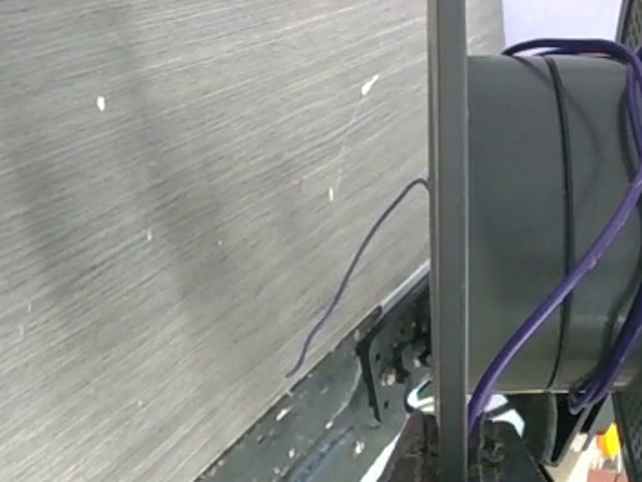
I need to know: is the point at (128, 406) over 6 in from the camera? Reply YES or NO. YES
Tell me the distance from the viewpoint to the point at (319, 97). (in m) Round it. 0.50 m
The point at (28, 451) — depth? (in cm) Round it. 34 cm
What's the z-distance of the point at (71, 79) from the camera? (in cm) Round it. 35 cm
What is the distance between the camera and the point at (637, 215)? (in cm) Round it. 21 cm
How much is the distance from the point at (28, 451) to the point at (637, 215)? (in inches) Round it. 10 in
